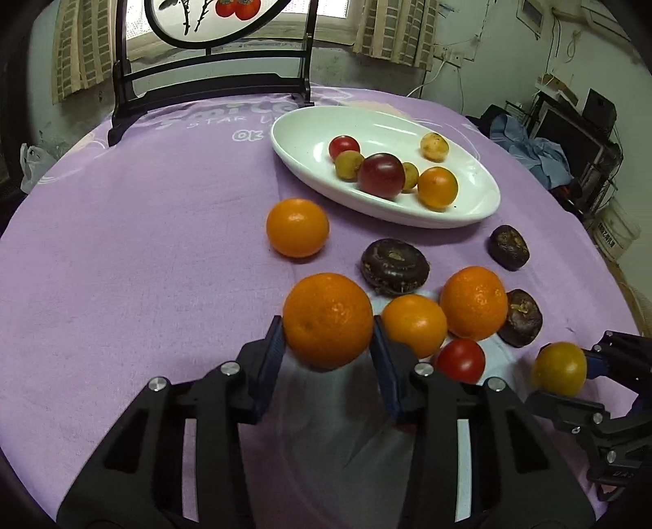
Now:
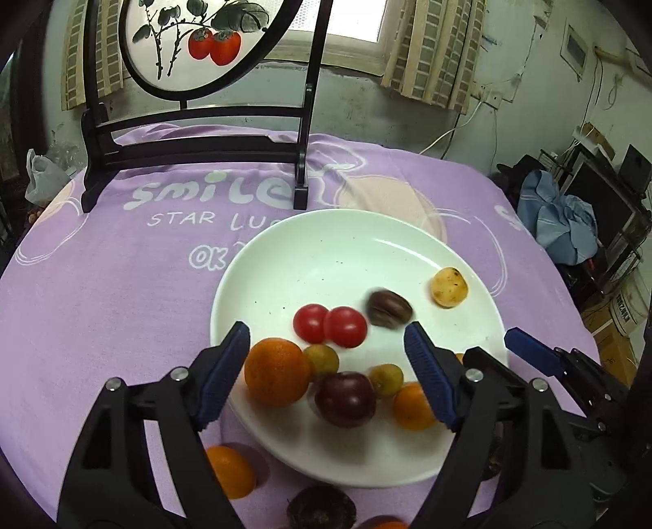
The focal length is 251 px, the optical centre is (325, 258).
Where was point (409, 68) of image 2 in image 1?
[377, 34]
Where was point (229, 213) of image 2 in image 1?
[257, 116]
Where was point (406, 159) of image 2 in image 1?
[384, 94]
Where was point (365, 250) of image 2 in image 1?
[366, 129]
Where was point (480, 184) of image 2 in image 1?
[449, 112]
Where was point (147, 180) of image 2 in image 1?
[170, 116]
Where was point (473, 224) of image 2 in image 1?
[445, 128]
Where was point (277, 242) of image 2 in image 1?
[303, 118]
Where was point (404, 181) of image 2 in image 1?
[385, 103]
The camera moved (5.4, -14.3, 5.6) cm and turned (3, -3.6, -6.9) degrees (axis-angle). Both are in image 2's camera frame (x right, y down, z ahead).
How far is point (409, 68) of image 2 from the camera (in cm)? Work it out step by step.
Same point in image 1: (377, 34)
Lens distortion: too large to triangulate
Depth by eye: about 54.4 cm
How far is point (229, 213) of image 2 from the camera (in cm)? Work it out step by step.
Same point in image 1: (257, 116)
Lens distortion: too large to triangulate
Depth by eye: about 26.6 cm
